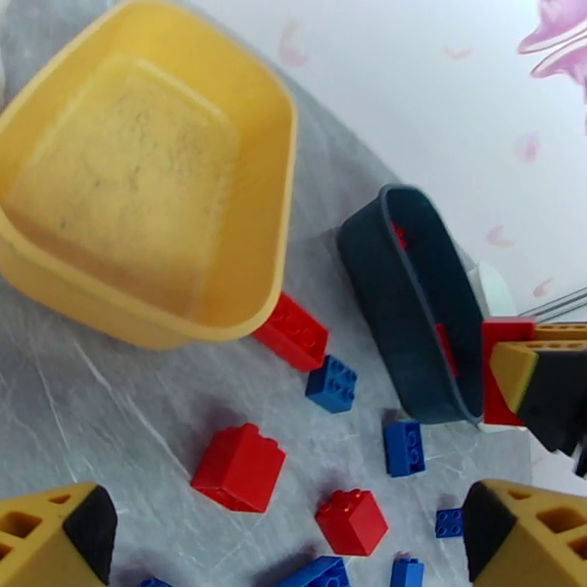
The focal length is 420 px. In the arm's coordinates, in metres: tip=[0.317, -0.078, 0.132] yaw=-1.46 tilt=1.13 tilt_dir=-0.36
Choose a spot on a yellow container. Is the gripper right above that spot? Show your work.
Yellow container: at (135, 171)
Spot straight below the gripper: (110, 488)
Gap right in the picture ~ -0.019 m (as if seen from straight overhead; perspective puts the point's pixel right of the landing spot)
Gap up in the picture ~ 0.192 m
Picture right, in the arm's axes = (cos(yaw), sin(yaw)) = (cos(-1.46), sin(-1.46)) = (0.111, -0.994)
Picture up, in the arm's axes = (-sin(yaw), cos(yaw)) = (0.994, 0.111)
Move = gap right * picture right + gap up * picture up = -0.019 * (0.111, -0.994) + 0.192 * (0.994, 0.111) = (0.189, 0.040) m
Goal = tip + move = (0.317, -0.078) + (0.189, 0.040) = (0.506, -0.038) m
Distance to move = sqrt(0.189**2 + 0.040**2) = 0.193 m
Lined up (within 0.02 m)? 0.193 >= 0.02, so no
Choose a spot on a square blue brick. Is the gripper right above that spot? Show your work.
Square blue brick: at (448, 517)
Spot straight below the gripper: (110, 488)
Gap right in the picture ~ 0.333 m
Gap up in the picture ~ -0.034 m
Picture right, in the arm's axes = (cos(yaw), sin(yaw)) = (cos(-1.46), sin(-1.46)) = (0.111, -0.994)
Picture up, in the arm's axes = (-sin(yaw), cos(yaw)) = (0.994, 0.111)
Move = gap right * picture right + gap up * picture up = 0.333 * (0.111, -0.994) + (-0.034) * (0.994, 0.111) = (0.003, -0.335) m
Goal = tip + move = (0.317, -0.078) + (0.003, -0.335) = (0.320, -0.413) m
Distance to move = sqrt(0.003**2 + (-0.335)**2) = 0.335 m
Lined up (within 0.02 m)? 0.335 >= 0.02, so no
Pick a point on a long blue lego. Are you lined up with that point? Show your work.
Long blue lego: at (407, 569)
Spot straight below the gripper: (110, 488)
Gap right in the picture ~ 0.245 m
Gap up in the picture ~ -0.071 m
Picture right, in the arm's axes = (cos(yaw), sin(yaw)) = (cos(-1.46), sin(-1.46)) = (0.111, -0.994)
Picture up, in the arm's axes = (-sin(yaw), cos(yaw)) = (0.994, 0.111)
Move = gap right * picture right + gap up * picture up = 0.245 * (0.111, -0.994) + (-0.071) * (0.994, 0.111) = (-0.043, -0.251) m
Goal = tip + move = (0.317, -0.078) + (-0.043, -0.251) = (0.274, -0.329) m
Distance to move = sqrt((-0.043)**2 + (-0.251)**2) = 0.255 m
Lined up (within 0.02 m)? 0.255 >= 0.02, so no
